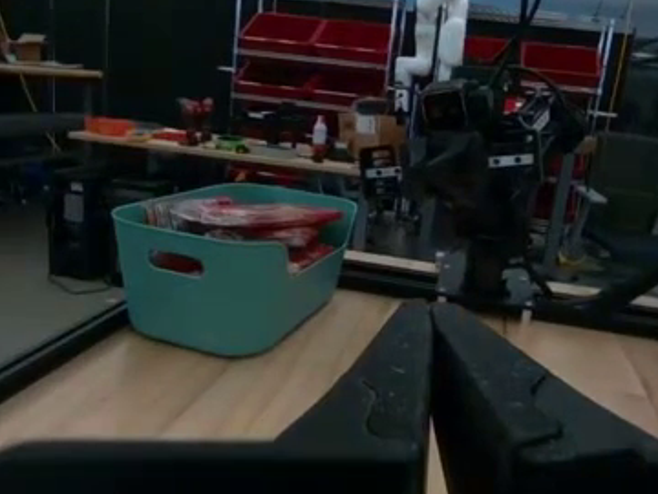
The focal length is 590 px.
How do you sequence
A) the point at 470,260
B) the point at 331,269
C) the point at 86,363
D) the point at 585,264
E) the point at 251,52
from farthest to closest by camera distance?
the point at 251,52
the point at 585,264
the point at 470,260
the point at 331,269
the point at 86,363

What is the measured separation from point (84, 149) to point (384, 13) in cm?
230.4

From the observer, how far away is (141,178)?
3.179 m

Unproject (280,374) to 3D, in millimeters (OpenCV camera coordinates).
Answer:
(-42, 115, 547)

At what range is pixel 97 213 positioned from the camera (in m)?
3.006

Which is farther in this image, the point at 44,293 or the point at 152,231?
the point at 44,293

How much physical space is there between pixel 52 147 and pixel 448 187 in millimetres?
3736

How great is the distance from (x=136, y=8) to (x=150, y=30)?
0.623 feet

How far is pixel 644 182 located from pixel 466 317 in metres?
3.979

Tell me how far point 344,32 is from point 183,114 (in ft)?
4.964

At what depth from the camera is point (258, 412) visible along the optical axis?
0.483 metres

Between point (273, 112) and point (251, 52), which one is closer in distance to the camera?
point (273, 112)

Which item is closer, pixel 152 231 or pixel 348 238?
pixel 152 231

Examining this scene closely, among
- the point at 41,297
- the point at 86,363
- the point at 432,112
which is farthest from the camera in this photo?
the point at 41,297

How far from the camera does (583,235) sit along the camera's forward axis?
3507 millimetres

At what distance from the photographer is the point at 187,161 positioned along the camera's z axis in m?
3.175

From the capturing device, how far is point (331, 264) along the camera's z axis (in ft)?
2.259

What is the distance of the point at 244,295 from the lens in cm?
53.5

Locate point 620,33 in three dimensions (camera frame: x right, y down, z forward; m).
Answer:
(2.407, -1.758, 4.622)

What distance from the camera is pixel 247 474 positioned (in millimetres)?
37

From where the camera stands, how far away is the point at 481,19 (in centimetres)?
434.7

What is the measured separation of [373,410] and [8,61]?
422.7 cm

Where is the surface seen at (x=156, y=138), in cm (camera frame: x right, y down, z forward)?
(-86.3, -55.1, 305.4)
